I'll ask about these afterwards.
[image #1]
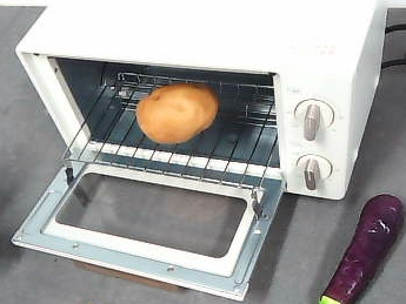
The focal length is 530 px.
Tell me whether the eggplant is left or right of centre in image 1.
right
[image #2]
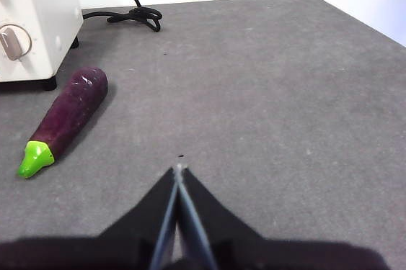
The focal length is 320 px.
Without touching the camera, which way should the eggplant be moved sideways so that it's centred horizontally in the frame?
right
